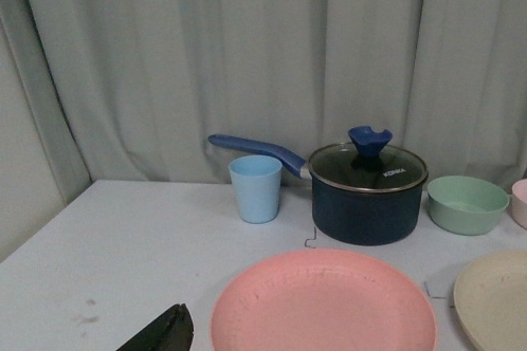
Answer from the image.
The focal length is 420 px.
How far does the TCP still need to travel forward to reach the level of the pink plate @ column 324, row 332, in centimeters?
Around 24.4 centimeters.

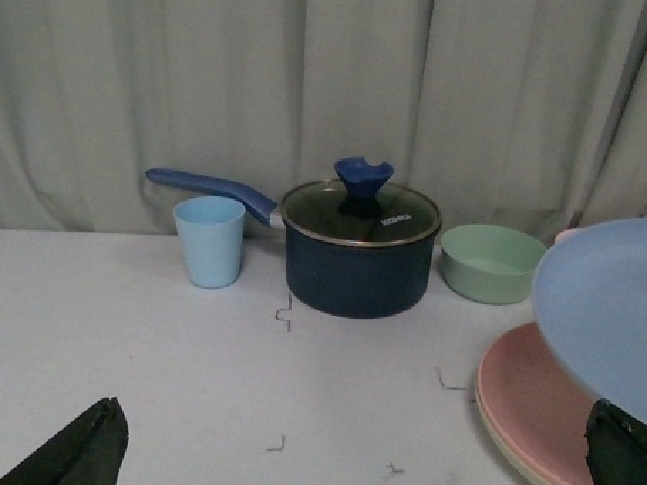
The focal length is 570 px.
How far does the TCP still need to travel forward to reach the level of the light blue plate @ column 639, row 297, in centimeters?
Around 27.2 centimeters.

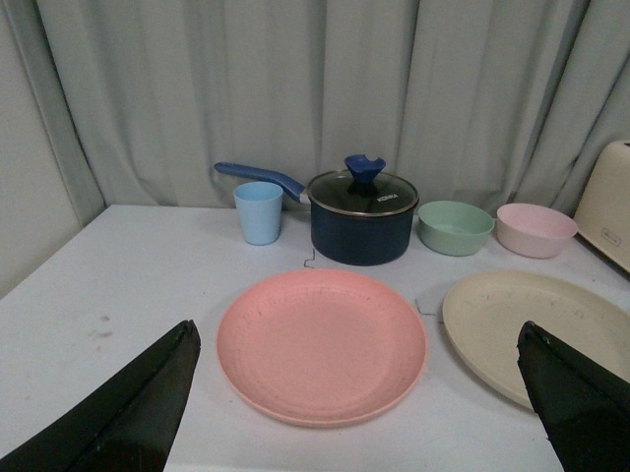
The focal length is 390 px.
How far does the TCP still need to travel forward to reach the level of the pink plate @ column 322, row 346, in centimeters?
Around 24.4 centimeters.

